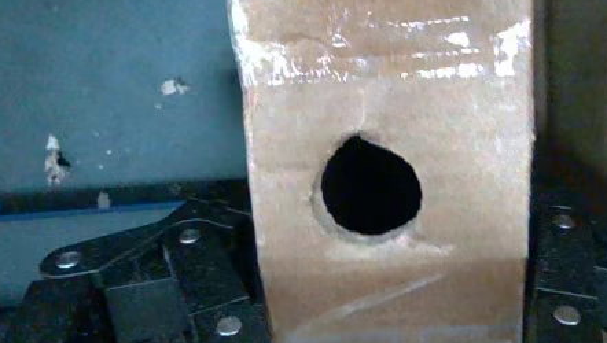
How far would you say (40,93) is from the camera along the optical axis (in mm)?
285

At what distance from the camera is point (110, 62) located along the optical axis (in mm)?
281

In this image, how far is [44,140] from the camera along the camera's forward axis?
291 mm

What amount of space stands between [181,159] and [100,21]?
2.87 inches

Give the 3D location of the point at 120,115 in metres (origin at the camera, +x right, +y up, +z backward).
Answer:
(-0.085, 0.026, -0.287)

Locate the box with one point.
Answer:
[387, 72]

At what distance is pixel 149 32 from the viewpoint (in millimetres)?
275

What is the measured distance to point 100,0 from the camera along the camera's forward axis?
27.3 centimetres

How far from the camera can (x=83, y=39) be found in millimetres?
278

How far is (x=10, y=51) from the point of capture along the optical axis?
0.280 meters

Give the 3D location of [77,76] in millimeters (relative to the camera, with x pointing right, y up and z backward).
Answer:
(-103, 44, -283)

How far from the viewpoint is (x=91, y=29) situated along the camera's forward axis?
0.277 meters
